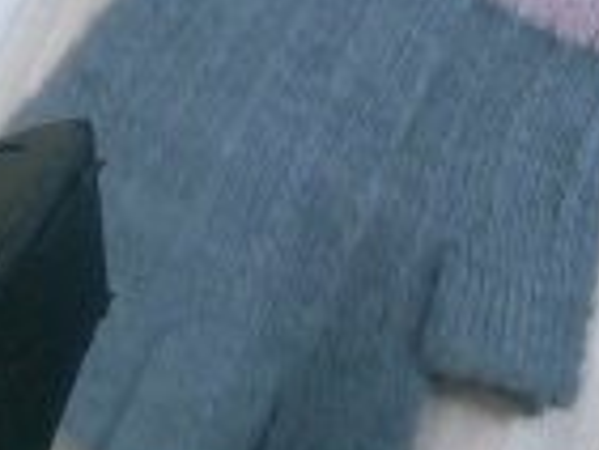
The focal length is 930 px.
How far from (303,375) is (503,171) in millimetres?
54

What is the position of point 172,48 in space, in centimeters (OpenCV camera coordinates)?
(-2.4, -3.4, 17.6)

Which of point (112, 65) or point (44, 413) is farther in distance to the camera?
point (112, 65)

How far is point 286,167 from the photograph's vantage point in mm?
172

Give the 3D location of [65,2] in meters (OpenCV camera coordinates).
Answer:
(-0.046, -0.044, 0.184)

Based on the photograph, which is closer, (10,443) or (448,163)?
(10,443)

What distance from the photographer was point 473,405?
0.571ft

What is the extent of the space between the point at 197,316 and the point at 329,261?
0.03 m

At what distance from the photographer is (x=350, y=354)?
0.17 m

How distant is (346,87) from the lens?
17.6cm

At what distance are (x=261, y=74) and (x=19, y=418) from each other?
0.351ft

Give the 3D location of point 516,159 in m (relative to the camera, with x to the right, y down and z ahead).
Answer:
(0.042, -0.013, 0.176)

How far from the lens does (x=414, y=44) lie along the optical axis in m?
0.18

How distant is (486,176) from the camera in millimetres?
175

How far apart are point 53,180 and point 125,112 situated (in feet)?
0.27

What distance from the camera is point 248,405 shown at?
16.3 cm

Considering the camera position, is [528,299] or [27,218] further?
[528,299]

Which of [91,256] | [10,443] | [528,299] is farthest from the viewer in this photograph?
[528,299]

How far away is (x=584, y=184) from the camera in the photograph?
0.579 feet

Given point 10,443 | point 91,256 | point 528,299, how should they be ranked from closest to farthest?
1. point 10,443
2. point 91,256
3. point 528,299

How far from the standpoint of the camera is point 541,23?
184 millimetres

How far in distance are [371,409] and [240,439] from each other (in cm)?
2.4

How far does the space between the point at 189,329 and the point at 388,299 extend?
3.6 centimetres
